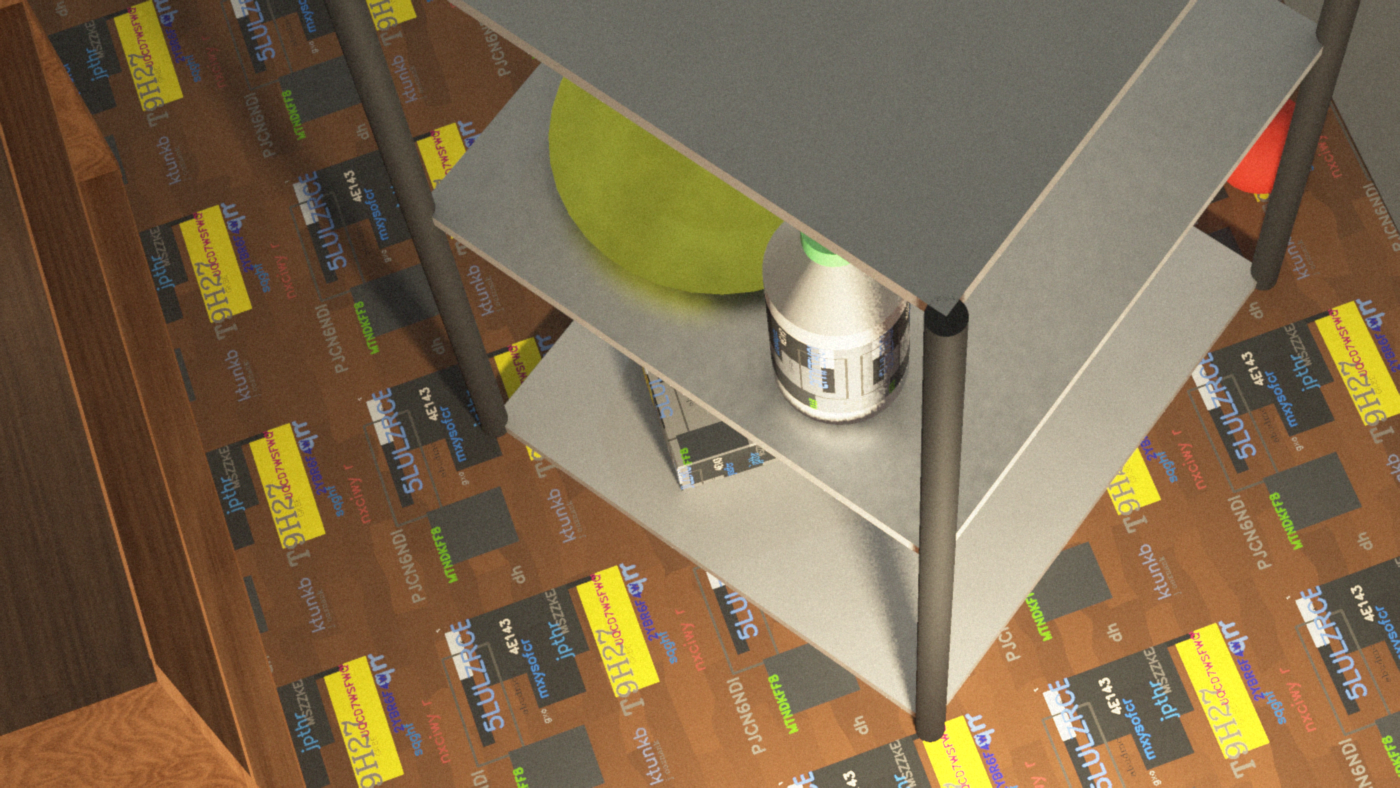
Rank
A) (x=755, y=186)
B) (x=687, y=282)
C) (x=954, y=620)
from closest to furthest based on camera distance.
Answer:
(x=755, y=186), (x=687, y=282), (x=954, y=620)

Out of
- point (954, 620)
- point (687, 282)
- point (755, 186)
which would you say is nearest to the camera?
point (755, 186)

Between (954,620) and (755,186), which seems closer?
(755,186)

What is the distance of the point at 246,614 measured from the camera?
66.12 inches

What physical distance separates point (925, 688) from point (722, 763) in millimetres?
157

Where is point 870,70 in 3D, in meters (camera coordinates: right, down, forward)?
(0.066, -0.125, 1.132)

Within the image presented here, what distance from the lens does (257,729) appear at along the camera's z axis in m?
1.654

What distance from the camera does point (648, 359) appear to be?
140.8 cm

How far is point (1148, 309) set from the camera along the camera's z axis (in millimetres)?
1715

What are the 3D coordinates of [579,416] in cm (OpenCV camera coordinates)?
(-7.1, 1.3, 171.2)

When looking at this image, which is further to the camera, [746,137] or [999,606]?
[999,606]

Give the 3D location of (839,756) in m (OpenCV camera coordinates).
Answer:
(0.078, 0.203, 1.638)

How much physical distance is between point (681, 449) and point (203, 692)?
0.339 meters

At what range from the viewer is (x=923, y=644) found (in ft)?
4.810

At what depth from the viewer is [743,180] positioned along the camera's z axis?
111.8cm

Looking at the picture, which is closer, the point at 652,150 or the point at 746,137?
the point at 746,137

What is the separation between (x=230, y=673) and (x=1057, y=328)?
548 millimetres

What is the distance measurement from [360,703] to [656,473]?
8.47 inches

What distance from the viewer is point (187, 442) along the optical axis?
5.646 feet

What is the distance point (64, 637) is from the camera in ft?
4.061

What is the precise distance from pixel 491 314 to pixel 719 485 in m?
0.179

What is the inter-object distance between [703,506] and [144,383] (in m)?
0.343

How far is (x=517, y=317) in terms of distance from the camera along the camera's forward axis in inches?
68.85
